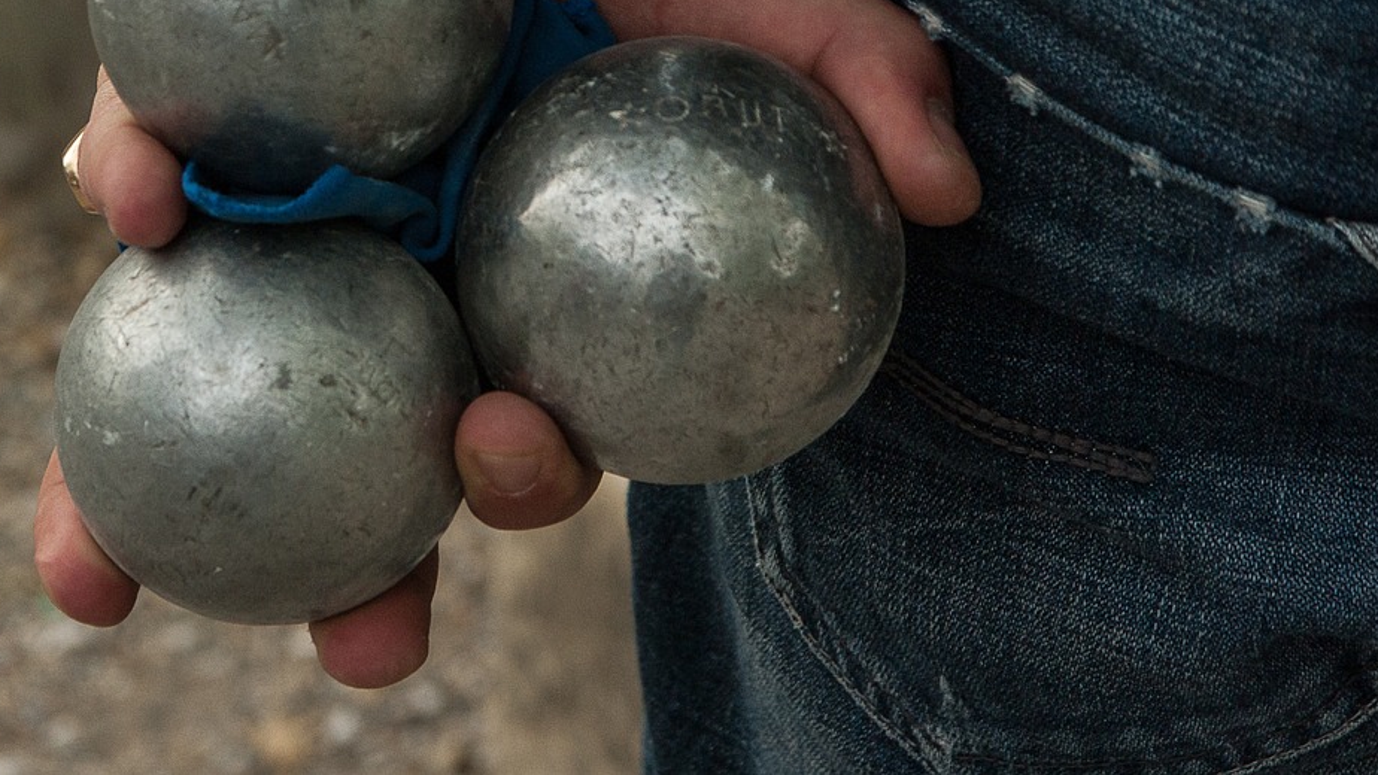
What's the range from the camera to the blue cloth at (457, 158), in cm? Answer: 57.5
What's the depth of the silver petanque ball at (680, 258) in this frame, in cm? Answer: 52.8
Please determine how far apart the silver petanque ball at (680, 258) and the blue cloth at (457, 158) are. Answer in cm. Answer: 6.2
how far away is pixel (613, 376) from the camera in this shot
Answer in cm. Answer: 53.2
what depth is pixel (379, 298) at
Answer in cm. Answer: 54.6
